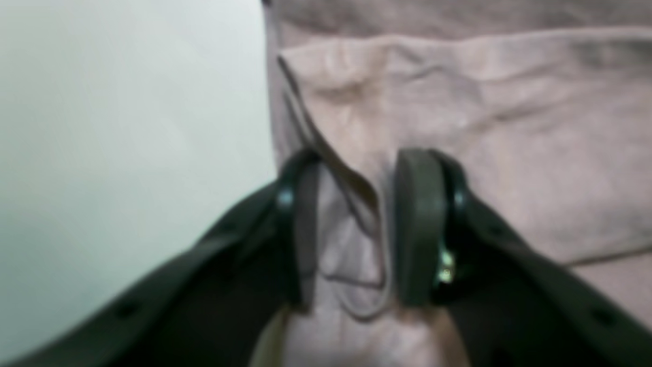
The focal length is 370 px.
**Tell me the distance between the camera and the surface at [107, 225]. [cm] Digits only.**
12.4

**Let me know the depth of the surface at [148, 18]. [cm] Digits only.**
12.0

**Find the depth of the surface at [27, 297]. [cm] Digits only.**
12.7

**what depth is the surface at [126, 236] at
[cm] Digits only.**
12.4

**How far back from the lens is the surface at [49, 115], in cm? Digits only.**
12.2

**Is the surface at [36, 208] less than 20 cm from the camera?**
yep

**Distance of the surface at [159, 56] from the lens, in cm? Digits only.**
12.1

